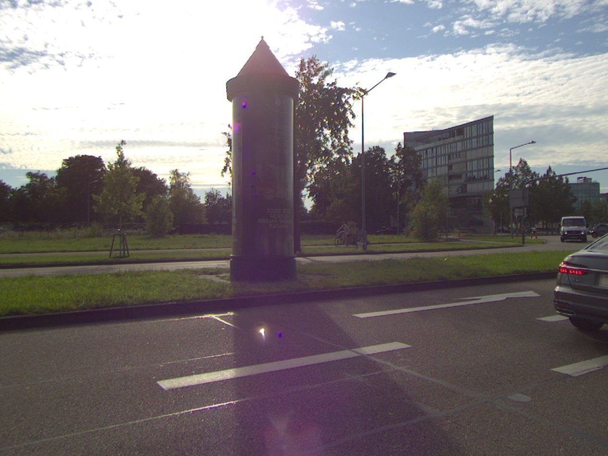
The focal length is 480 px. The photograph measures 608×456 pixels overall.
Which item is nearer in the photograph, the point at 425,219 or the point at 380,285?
the point at 380,285

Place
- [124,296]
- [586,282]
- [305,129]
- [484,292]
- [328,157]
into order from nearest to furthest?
1. [586,282]
2. [124,296]
3. [484,292]
4. [305,129]
5. [328,157]

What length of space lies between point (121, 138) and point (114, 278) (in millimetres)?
14241

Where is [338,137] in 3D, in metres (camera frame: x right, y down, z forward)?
(1.90, -4.92, 27.21)

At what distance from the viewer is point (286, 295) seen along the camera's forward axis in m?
8.51

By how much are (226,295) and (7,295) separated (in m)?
3.39

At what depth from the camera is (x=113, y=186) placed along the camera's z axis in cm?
2097

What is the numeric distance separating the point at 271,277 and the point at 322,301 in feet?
6.70

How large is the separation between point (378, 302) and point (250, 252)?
3.13 meters

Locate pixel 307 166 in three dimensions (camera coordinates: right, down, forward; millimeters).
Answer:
(145, -3365, 26985)

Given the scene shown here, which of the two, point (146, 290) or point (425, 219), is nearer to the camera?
point (146, 290)

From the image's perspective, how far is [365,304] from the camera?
27.2ft

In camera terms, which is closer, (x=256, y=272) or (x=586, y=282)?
(x=586, y=282)

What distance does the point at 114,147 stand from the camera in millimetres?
21386

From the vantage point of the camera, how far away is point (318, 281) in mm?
9367

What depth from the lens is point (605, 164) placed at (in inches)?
1516

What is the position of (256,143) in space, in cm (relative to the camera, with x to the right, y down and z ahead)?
(-104, -177, 1030)

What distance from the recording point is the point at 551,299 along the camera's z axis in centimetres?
617

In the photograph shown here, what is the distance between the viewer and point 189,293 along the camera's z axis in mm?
7746

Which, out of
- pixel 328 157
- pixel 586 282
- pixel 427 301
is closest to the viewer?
pixel 586 282

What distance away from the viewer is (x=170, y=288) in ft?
26.9

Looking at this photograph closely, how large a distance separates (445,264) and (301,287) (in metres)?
5.66

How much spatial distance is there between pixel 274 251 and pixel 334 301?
2.29 meters
